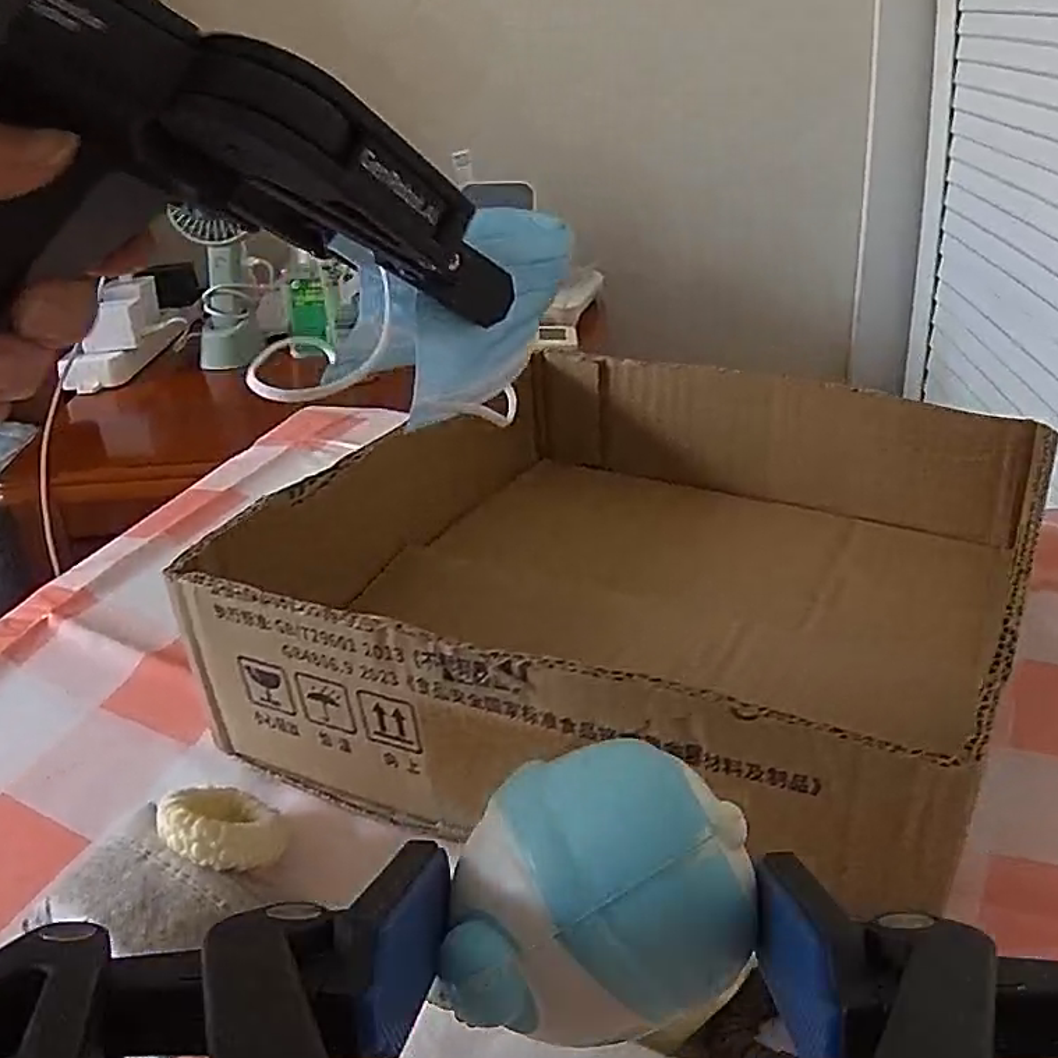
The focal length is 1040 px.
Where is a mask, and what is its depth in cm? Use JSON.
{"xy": [464, 368], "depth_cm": 26.9}
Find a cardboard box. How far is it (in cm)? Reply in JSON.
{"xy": [759, 576], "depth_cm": 43.6}
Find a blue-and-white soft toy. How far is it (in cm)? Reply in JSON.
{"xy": [604, 878], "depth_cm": 12.1}
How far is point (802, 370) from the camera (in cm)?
112.8
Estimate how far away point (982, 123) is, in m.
0.815
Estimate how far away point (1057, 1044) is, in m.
0.087
